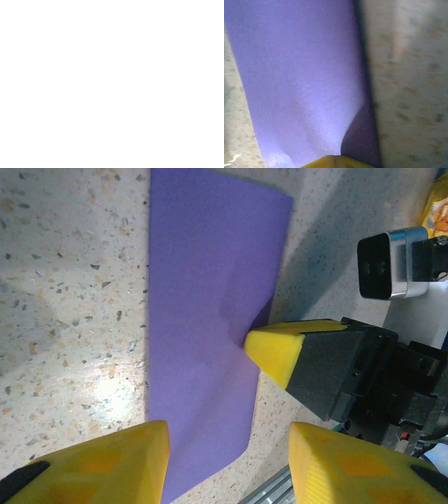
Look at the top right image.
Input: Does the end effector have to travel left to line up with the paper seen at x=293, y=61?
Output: Yep.
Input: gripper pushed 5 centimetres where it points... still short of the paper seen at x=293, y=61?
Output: Nope.
